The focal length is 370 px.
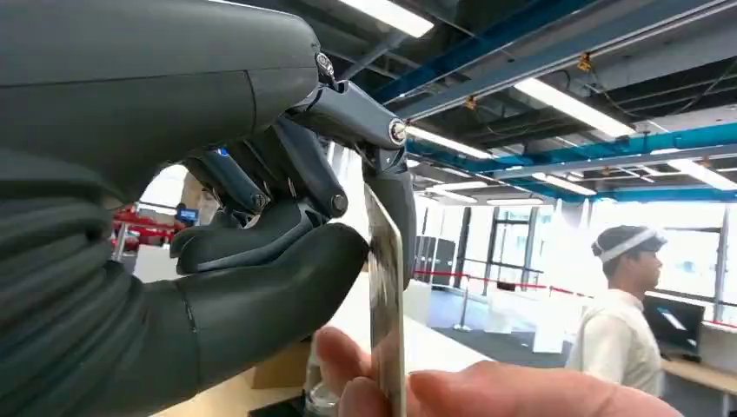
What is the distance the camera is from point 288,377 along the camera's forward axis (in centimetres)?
89.3

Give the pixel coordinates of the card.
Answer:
(385, 295)
